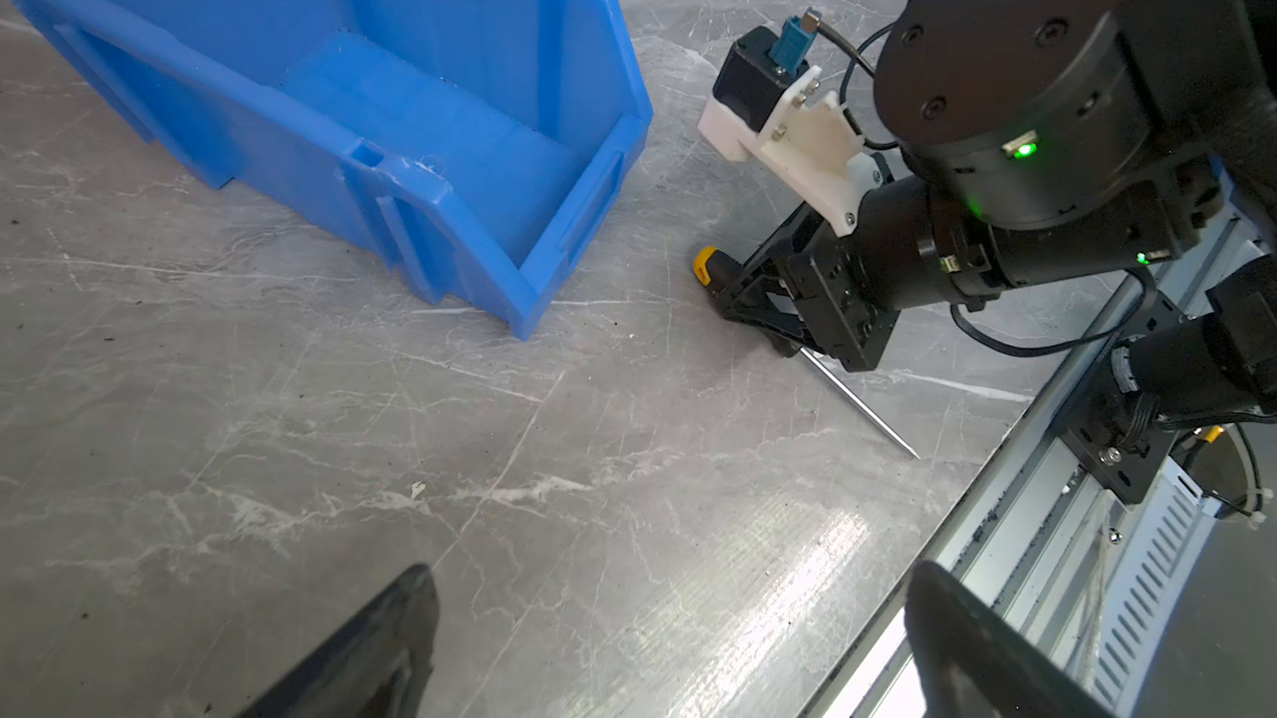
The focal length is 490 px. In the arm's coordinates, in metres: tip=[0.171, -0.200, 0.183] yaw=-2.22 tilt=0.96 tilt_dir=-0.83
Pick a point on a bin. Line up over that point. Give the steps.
Bin: at (363, 56)
Where the gripper would land: (592, 585)
Error right in the picture ≈ -0.177 m
Error up in the picture ≈ 0.303 m
Picture right, in the arm's axes = (cos(yaw), sin(yaw)) = (cos(-2.22), sin(-2.22)) = (-0.605, -0.797)
Picture up, in the arm's axes = (-sin(yaw), cos(yaw)) = (0.797, -0.605)
Move = error right × picture right + error up × picture up = -0.177 × (-0.605, -0.797) + 0.303 × (0.797, -0.605) = (0.349, -0.042) m
Goal = tip + move = (0.171, -0.200) + (0.349, -0.042) = (0.520, -0.242) m
Distance to move = √(0.349² + (-0.042)²) = 0.352 m
Lined up to begin with (within 0.02 m)? 0.352 ≥ 0.02, so no
